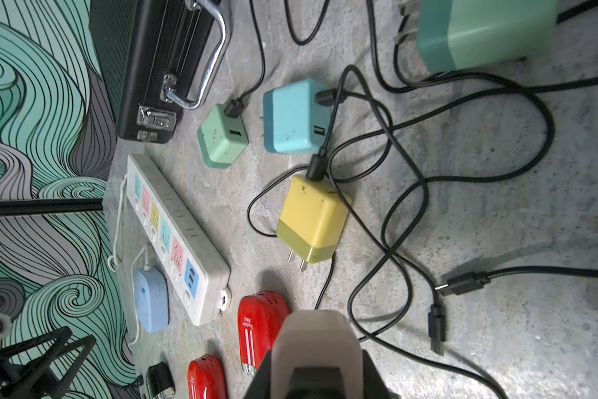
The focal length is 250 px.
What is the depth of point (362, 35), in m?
0.159
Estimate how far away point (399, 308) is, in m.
0.157
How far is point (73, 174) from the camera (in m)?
0.682
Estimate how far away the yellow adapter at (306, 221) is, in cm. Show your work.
Actual span ≈ 4.4 cm
Edges: (281, 213), (341, 233)
Span in the image = √((341 − 281)² + (233 − 213)²) = 63 px
Depth = focal length × actual span ÷ span in the image = 250 × 4.4 ÷ 63 = 17.5 cm
